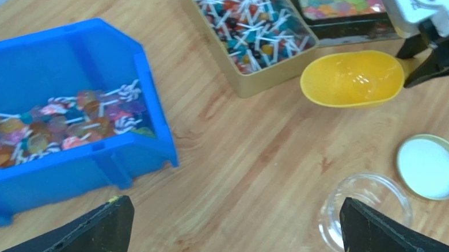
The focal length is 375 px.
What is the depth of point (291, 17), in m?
0.50
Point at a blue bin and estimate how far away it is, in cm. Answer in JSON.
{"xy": [20, 46], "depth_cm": 37.6}
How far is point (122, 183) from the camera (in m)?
0.42
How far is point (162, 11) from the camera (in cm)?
54.0
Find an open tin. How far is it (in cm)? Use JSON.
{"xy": [270, 72], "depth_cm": 46.0}
